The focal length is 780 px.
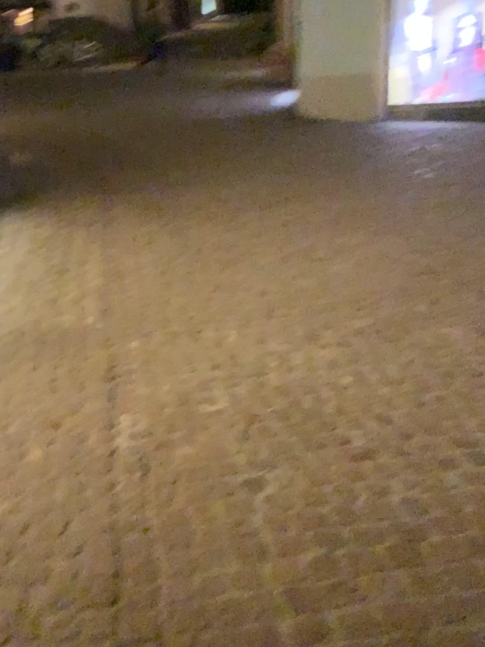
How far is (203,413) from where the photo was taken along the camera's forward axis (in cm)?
282

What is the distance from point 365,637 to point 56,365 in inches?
71.9

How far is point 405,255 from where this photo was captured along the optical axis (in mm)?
4553

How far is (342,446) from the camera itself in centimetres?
259

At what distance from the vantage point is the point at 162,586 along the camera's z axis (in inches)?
77.2

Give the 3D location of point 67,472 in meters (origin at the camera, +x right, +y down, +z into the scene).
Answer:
(-0.56, 0.47, 2.44)

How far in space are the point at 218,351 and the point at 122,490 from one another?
108 cm

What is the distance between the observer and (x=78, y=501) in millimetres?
2292

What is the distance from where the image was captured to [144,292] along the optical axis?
4009 mm

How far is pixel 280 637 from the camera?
70.5 inches

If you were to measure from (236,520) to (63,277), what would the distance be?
2.34 meters

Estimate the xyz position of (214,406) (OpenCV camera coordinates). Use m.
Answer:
(-0.10, 0.31, 2.87)

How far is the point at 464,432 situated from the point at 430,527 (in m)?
0.60

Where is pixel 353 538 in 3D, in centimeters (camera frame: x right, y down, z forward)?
(30, 59, 212)

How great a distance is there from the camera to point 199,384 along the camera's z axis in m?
3.04

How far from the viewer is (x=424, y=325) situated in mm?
3581
